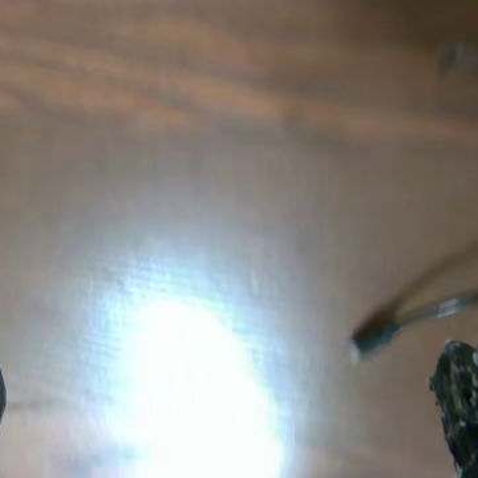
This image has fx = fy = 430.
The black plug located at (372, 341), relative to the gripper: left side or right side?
Right, I think.

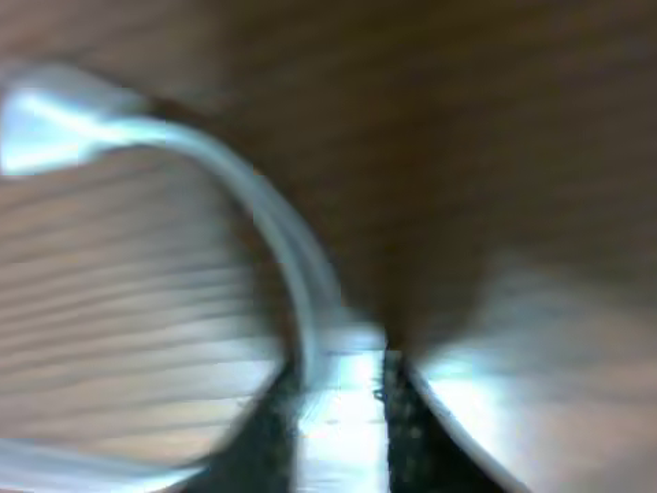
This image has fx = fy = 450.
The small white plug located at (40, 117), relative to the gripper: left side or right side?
Left, I think.

